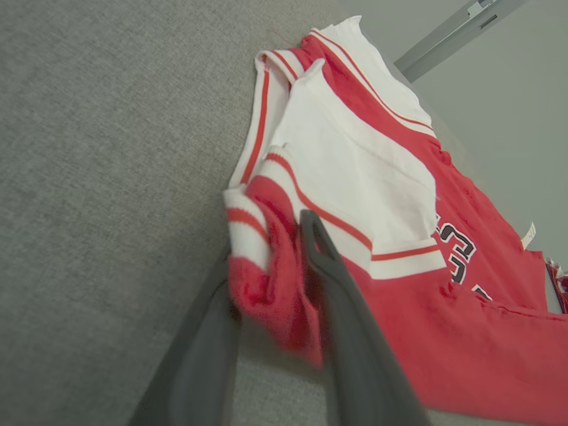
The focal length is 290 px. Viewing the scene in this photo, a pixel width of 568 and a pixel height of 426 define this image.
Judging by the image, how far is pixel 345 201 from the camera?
0.514 ft

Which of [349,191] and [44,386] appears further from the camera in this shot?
[349,191]

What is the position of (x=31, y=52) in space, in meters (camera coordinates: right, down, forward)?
(-0.092, -0.059, 0.094)

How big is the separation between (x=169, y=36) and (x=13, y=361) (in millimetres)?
143

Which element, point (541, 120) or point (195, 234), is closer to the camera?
point (195, 234)

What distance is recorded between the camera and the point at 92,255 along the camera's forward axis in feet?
0.303

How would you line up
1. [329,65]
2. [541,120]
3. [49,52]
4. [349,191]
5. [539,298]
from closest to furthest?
1. [49,52]
2. [349,191]
3. [329,65]
4. [539,298]
5. [541,120]

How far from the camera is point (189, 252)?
111 millimetres

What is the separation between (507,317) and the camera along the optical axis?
23.8cm

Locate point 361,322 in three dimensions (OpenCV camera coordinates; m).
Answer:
(0.017, 0.024, 0.066)

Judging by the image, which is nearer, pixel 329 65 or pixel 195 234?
pixel 195 234

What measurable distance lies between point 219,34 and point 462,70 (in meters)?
0.718

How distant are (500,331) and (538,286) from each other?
14.5 centimetres

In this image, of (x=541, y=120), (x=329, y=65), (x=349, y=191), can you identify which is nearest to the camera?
(x=349, y=191)

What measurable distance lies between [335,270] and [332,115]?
0.414 feet

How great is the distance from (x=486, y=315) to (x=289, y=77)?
0.220m

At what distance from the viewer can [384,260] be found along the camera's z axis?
16.6cm

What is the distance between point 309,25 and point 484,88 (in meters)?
0.655

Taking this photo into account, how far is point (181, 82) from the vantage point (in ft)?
0.424

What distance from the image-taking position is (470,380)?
0.605ft

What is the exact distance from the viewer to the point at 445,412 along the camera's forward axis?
175 mm

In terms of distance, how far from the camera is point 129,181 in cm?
10.4

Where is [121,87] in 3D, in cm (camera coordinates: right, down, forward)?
(-6.6, -5.1, 11.1)
